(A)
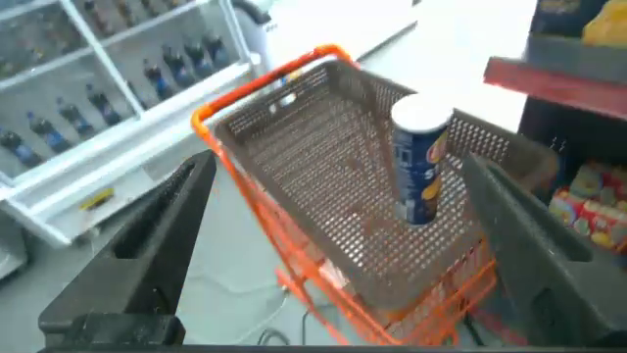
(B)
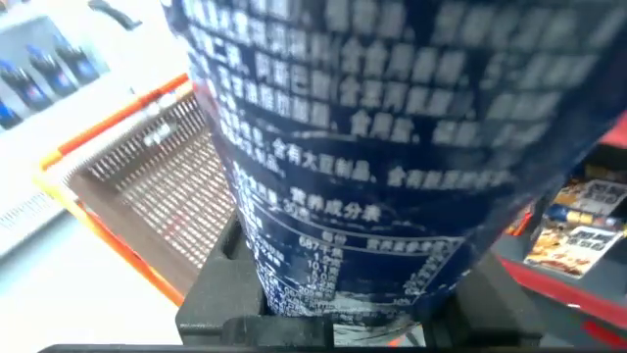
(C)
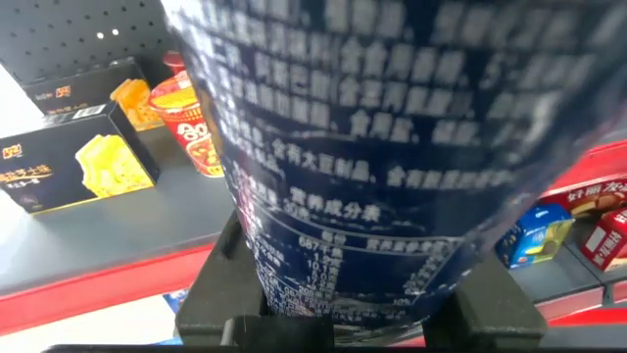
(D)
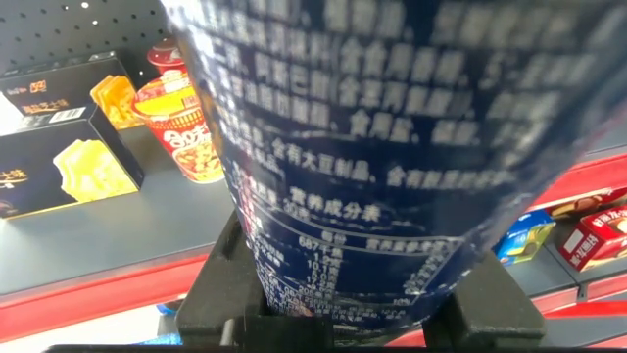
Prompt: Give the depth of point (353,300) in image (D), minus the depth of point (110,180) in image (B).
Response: -1.6 ft

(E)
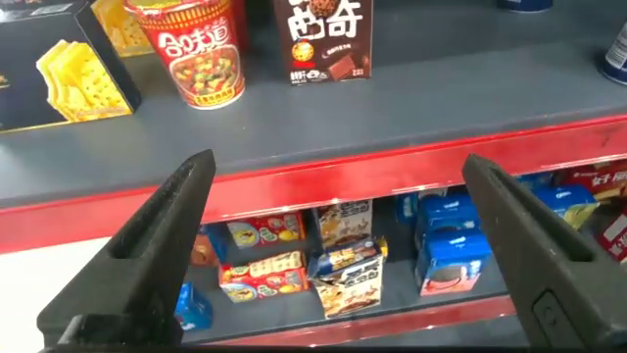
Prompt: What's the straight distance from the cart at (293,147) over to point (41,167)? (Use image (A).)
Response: 4.5 ft

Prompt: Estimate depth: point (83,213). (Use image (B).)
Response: 1.6 ft

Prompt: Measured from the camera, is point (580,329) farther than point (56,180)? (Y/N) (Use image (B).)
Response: Y

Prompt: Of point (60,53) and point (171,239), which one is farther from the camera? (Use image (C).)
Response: Point (60,53)

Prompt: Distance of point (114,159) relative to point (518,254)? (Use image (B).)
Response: 2.8 ft

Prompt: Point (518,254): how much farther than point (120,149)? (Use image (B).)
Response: 0.6 ft

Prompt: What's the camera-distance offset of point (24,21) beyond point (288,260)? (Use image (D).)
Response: 1.1 ft

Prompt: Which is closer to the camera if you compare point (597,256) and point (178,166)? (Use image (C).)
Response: Point (178,166)

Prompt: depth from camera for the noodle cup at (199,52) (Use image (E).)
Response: 0.9 ft

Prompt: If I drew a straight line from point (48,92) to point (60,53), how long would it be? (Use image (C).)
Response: 0.2 ft

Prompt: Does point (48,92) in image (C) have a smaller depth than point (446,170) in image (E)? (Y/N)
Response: N

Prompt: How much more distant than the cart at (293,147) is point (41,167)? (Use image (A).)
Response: 2.4 ft

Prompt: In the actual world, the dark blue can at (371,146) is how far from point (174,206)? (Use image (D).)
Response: 1.2 ft

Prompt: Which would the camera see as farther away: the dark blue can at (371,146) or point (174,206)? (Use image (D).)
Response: Point (174,206)

